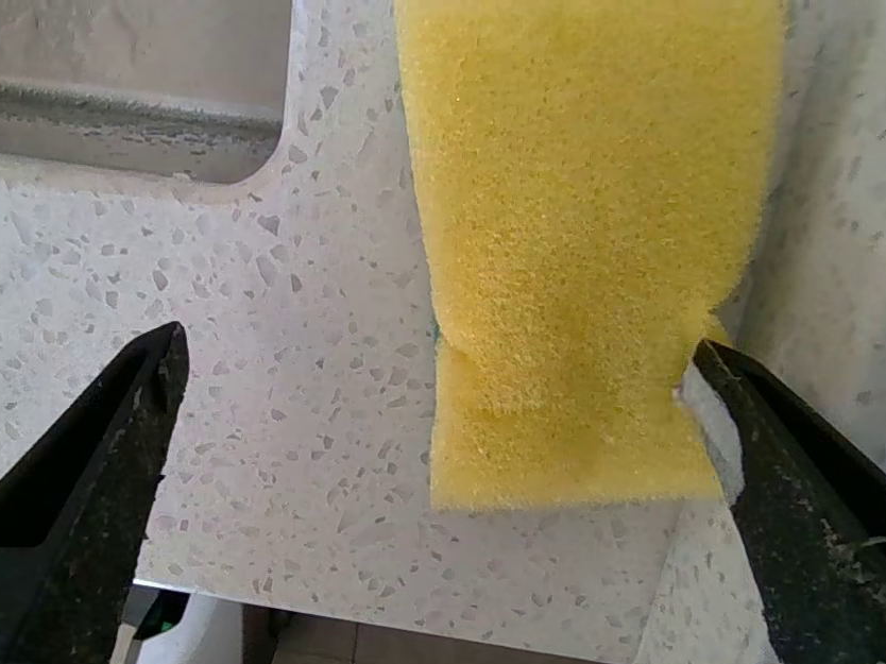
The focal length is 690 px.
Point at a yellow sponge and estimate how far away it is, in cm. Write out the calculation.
Location: (589, 244)
Opposite edges: (427, 255), (750, 255)
Span in the image = 750 - 427 = 323 px
Real span ≈ 6.3 cm
Depth = focal length * real span / span in the image = 690 * 6.3 / 323 = 13.5 cm
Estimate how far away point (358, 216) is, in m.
0.160
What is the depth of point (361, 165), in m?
0.157
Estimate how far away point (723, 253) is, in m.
0.133
